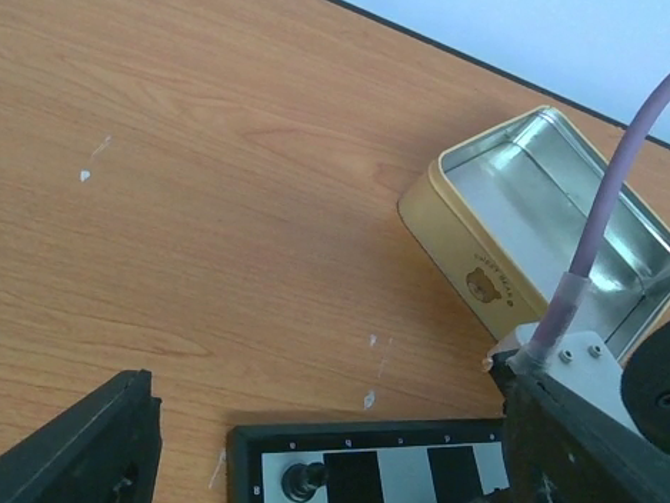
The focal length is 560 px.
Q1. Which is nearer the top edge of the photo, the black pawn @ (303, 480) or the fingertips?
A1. the fingertips

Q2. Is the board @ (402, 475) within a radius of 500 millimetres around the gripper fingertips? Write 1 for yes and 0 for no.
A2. 1

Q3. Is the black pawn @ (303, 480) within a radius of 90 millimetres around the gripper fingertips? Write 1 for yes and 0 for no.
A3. 0

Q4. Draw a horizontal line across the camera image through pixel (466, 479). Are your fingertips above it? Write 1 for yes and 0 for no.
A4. 1

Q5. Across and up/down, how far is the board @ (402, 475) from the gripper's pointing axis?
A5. right 38 millimetres, then down 184 millimetres

